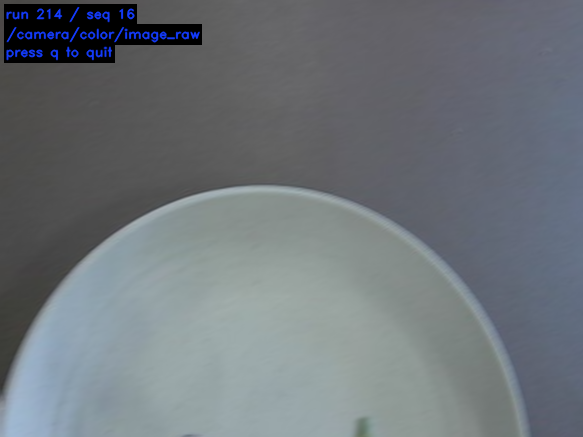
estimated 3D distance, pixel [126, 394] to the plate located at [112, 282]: 41 millimetres.
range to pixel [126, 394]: 233 millimetres.
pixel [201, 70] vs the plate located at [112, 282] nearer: The plate located at [112, 282].
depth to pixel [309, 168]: 301 millimetres.
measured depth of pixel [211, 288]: 255 millimetres.
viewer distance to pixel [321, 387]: 262 millimetres.
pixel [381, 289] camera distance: 278 millimetres.
